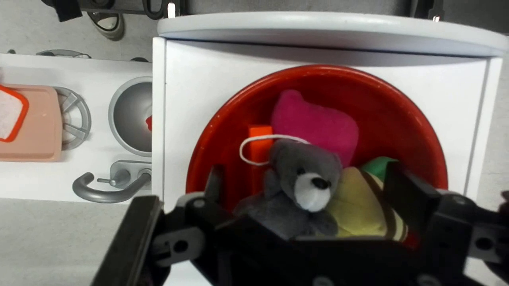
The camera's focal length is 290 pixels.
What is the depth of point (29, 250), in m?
1.11
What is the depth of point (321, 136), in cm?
18.3
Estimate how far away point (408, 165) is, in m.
0.20
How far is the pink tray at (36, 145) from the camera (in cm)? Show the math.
True size ≈ 15.0 cm
Edge pixels: (30, 161), (33, 85)
Apparent size = √((33 - 30)² + (161 - 85)²) = 76 px
Distance = focal length · true size / apparent size = 290 · 15.0 / 76 = 57.2 cm
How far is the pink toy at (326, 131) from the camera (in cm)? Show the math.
True size ≈ 6.1 cm
Edge pixels: (275, 106), (356, 146)
Apparent size = √((356 - 275)² + (146 - 106)²) = 90 px
Distance = focal length · true size / apparent size = 290 · 6.1 / 90 = 19.7 cm
